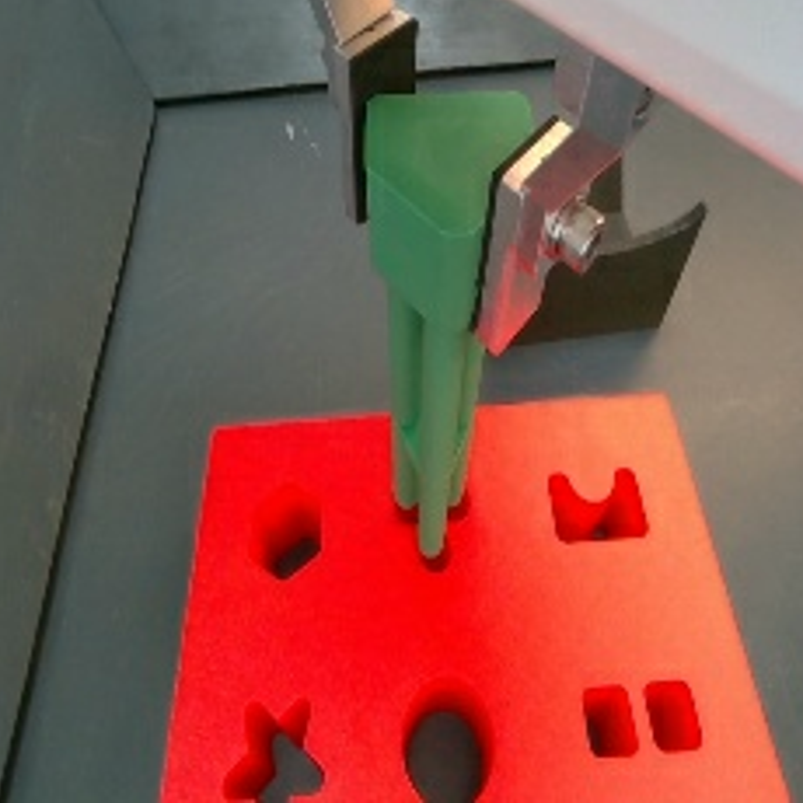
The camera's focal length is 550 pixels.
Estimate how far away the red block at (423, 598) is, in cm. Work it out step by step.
Actual span ≈ 22.9 cm
Edge pixels: (190, 598), (724, 598)
Span in pixels = 724 - 190 = 534 px
Distance = focal length × actual span / span in pixels = 550 × 22.9 / 534 = 23.6 cm
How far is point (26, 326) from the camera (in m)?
0.313
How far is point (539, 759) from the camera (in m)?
0.205
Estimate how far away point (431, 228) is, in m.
0.120
